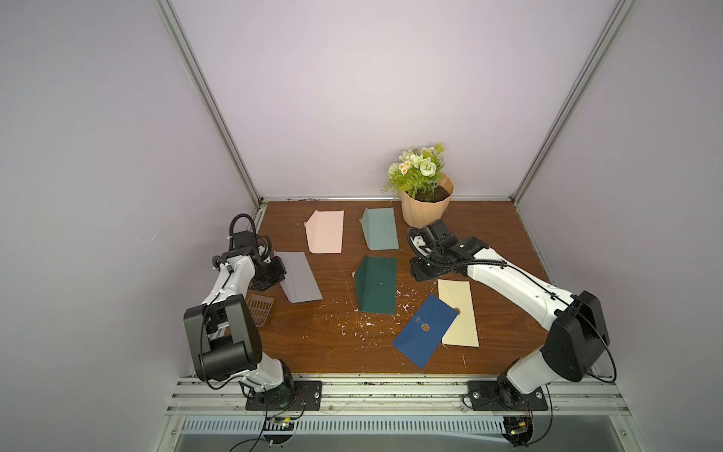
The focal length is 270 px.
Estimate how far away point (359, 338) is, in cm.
85.2
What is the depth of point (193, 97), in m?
0.862
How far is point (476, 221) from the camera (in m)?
1.156
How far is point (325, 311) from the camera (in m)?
0.915
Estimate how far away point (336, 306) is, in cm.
92.4
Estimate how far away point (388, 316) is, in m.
0.897
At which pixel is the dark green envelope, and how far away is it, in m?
(375, 276), 0.999 m
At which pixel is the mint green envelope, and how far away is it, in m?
(379, 225), 1.136 m
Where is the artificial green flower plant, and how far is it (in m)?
(415, 173), 0.900 m
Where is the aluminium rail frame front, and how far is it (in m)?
(342, 395), 0.766 m
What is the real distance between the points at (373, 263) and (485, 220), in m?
0.528
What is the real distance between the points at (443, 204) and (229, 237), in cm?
70.3
